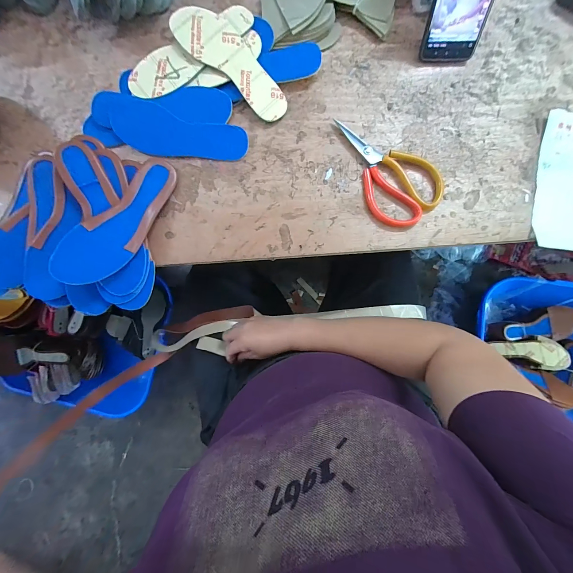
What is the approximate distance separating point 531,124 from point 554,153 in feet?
0.18

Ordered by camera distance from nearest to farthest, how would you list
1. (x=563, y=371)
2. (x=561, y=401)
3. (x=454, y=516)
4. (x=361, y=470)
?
(x=454, y=516)
(x=361, y=470)
(x=561, y=401)
(x=563, y=371)

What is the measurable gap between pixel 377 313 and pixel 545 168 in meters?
0.31

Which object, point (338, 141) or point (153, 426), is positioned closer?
point (338, 141)

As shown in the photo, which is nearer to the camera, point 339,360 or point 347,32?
point 339,360

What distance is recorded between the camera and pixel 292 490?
0.584 feet

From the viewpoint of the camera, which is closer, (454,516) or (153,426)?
(454,516)

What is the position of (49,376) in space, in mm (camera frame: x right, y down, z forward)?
(-837, 318, 922)

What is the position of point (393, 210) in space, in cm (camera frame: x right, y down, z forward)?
(15.5, -11.0, 37.7)

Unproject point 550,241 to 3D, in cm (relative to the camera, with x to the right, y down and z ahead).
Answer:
(34.7, -5.9, 34.4)

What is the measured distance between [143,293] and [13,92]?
1.418ft

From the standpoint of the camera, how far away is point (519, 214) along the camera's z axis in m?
0.37

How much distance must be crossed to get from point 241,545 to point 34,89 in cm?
68.7

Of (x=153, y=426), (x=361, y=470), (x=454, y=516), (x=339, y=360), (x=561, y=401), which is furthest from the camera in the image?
(x=153, y=426)

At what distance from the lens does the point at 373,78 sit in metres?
0.41

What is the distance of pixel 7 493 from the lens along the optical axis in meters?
1.07

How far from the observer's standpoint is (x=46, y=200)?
1.237ft

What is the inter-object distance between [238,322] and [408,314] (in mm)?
308

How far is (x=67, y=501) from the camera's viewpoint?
1085mm

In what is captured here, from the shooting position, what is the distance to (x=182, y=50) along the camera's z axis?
15.56 inches

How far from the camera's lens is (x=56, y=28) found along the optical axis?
1.475 ft

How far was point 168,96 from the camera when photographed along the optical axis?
40.0 centimetres

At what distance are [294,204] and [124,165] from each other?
25.4 cm
